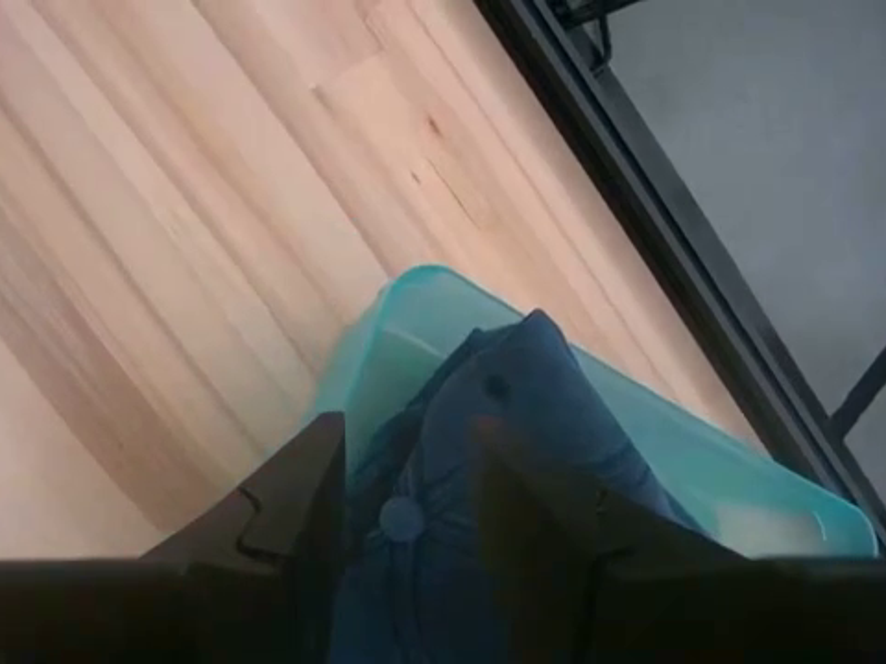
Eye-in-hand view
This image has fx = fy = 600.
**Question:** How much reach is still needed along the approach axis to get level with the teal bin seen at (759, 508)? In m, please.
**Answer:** 0.149

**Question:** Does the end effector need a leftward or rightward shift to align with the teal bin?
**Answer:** right

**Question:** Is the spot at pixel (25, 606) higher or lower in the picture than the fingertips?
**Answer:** lower

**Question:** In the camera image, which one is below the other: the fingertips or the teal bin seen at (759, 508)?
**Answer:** the teal bin seen at (759, 508)

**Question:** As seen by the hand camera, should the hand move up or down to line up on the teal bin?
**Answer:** down

